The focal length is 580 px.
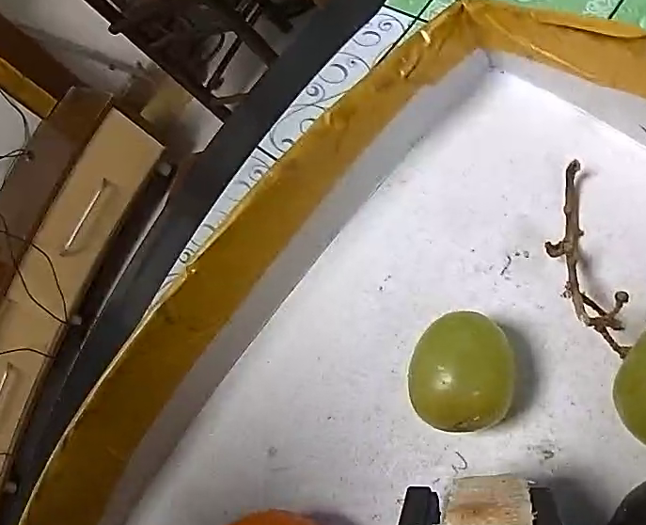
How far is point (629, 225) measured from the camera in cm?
12.7

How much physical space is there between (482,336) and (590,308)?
0.030 m

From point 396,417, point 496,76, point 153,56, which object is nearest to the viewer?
point 396,417

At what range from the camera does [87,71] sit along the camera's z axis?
177.4cm

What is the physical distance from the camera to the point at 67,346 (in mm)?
1646

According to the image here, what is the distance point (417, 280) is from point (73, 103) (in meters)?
1.773

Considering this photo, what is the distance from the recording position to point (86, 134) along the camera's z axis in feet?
4.828

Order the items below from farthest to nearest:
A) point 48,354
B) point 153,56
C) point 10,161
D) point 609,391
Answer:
point 10,161 → point 48,354 → point 153,56 → point 609,391

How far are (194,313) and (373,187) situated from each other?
0.063 metres

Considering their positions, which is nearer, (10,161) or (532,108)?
(532,108)

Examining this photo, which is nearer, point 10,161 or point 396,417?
point 396,417

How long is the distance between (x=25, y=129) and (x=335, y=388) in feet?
6.351

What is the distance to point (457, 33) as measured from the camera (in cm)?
15.1

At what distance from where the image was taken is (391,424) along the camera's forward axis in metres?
0.142

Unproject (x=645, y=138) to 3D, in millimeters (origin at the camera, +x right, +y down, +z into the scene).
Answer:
(80, -35, 130)

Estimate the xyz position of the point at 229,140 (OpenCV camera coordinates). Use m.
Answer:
(-0.042, -0.053, 0.246)

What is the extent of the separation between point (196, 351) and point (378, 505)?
0.069 metres

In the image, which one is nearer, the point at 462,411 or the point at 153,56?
the point at 462,411

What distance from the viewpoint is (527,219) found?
0.469 feet

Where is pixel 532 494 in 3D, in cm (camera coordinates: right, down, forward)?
(4.1, 4.6, 10.3)

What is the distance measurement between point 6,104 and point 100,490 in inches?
73.29

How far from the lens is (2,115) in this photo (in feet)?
5.387

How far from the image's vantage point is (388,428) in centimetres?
14.2
